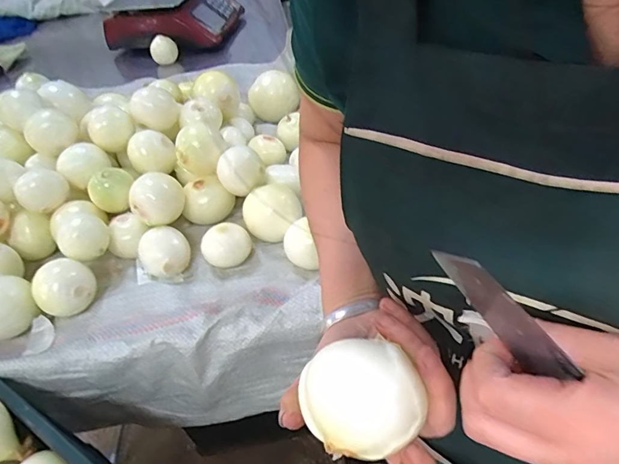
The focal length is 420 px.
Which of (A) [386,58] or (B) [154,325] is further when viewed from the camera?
(B) [154,325]

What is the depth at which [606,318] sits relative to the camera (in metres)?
0.199

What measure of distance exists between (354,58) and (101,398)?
20.23 inches

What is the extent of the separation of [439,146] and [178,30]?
121.1cm

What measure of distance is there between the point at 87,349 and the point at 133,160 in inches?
12.38

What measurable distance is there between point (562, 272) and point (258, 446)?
1222 millimetres

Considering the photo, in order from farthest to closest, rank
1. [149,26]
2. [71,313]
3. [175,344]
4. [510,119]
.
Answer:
1. [149,26]
2. [71,313]
3. [175,344]
4. [510,119]

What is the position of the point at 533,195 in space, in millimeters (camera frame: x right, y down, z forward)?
(107, -17, 203)

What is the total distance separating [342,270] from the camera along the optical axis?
37.4 centimetres

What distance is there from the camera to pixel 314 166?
0.429 m

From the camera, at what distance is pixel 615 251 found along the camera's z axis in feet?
0.612

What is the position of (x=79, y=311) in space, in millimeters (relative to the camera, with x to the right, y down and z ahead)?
(-303, 105, 557)

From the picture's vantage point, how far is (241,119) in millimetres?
822

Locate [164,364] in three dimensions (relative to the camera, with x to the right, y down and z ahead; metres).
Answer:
(-0.169, 0.154, 0.492)

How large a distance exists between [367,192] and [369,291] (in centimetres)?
11.4

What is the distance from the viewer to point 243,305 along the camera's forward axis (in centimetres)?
50.4

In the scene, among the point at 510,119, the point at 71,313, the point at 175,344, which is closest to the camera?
the point at 510,119

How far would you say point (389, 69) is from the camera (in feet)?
0.735

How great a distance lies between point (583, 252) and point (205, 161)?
1.769 ft

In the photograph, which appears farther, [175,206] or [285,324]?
[175,206]

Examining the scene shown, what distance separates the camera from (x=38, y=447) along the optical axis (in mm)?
458

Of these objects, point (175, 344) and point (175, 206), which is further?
point (175, 206)

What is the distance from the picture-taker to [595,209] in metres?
0.189
